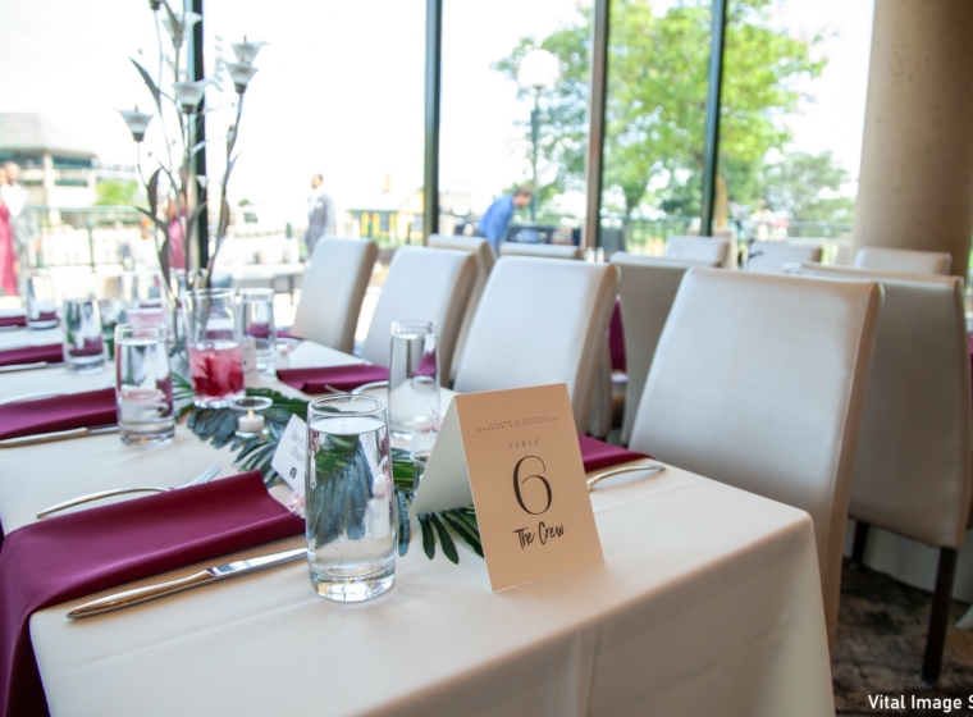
Of the place card at pixel x=515, y=482 and the tall glass vase at pixel x=213, y=347, the one nearer the lens is the place card.
In this image, the depth of the silver fork at pixel x=126, y=491 is roughly 98cm.
The point at x=314, y=599 has a depth from the camera of 82cm.
The place card at pixel x=515, y=482 lies at a distance from the tall glass vase at pixel x=213, y=347 of about 55cm.
Relative to the camera, the silver knife at pixel x=184, y=584 sits at a depth of 83cm.
